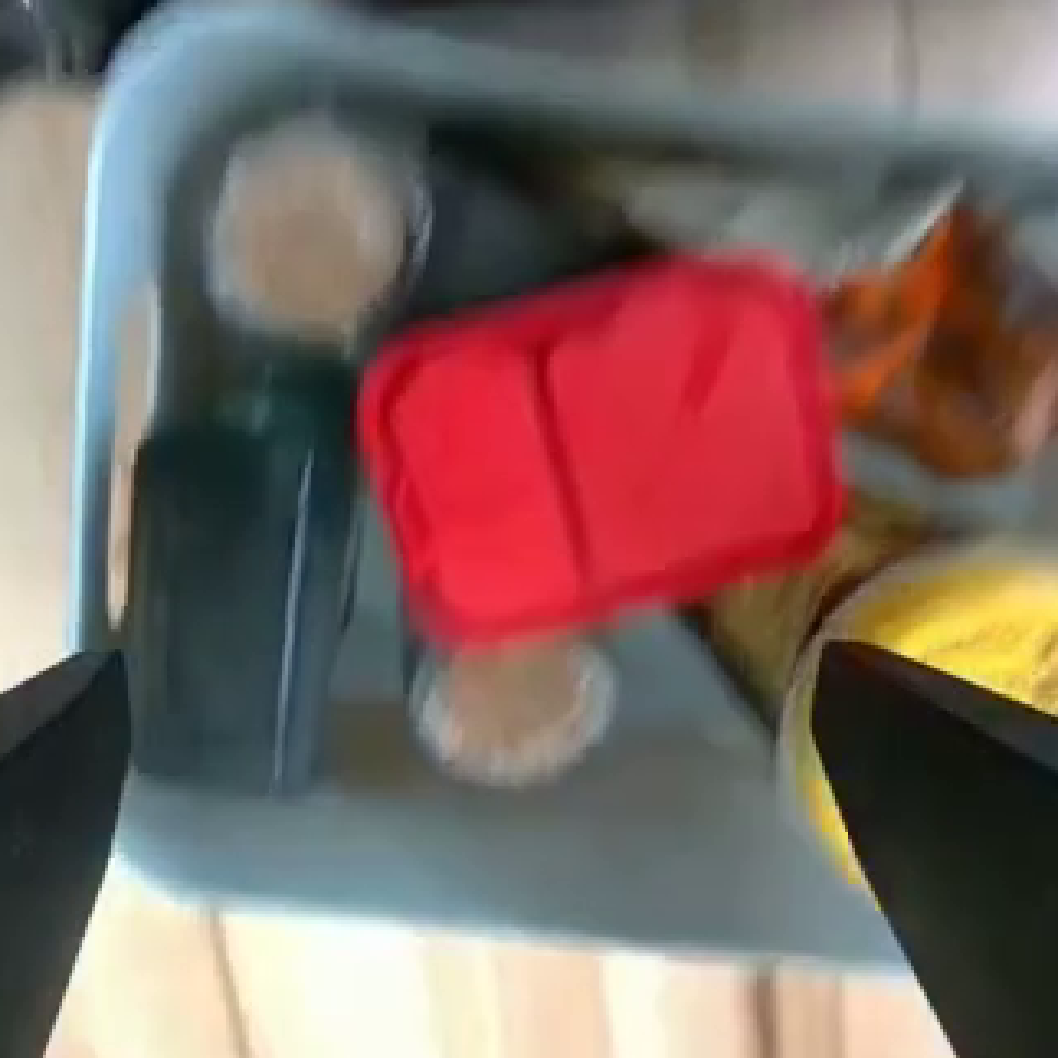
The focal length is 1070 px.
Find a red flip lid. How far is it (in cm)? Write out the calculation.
Position in the image: (594, 417)
Endpoints: (385, 508), (824, 388)
Size in pixels = sqrt((824 - 385)**2 + (508 - 388)**2) = 455 px
Real size ~ 6.4 cm
Distance = focal length * real size / size in pixels = 1070 * 6.4 / 455 = 15.1 cm
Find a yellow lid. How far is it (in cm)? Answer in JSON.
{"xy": [1017, 623], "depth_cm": 12.9}
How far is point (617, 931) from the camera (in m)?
0.171
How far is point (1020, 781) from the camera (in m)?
0.077
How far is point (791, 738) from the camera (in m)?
0.143
